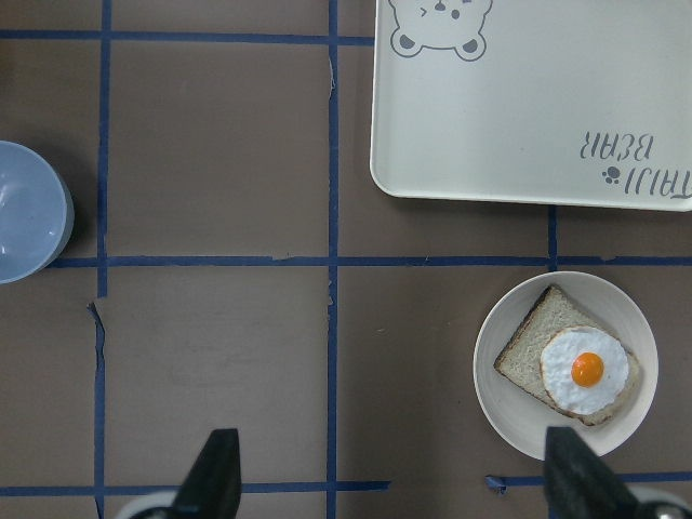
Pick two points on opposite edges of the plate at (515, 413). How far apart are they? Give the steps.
Actual size ≈ 19.4 cm
Edges: (474, 370), (656, 357)
Apparent size = sqrt((656 - 474)^2 + (370 - 357)^2) = 182 px
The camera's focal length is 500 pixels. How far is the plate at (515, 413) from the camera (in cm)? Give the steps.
Depth = focal length * actual size / apparent size = 500 * 19.4 / 182 = 53.3 cm
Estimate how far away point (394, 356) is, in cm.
53.4
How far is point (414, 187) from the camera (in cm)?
53.8
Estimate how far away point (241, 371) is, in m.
0.526
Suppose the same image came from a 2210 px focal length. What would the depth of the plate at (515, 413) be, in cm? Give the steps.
Depth = focal length * actual size / apparent size = 2210 * 19.4 / 182 = 235.6 cm
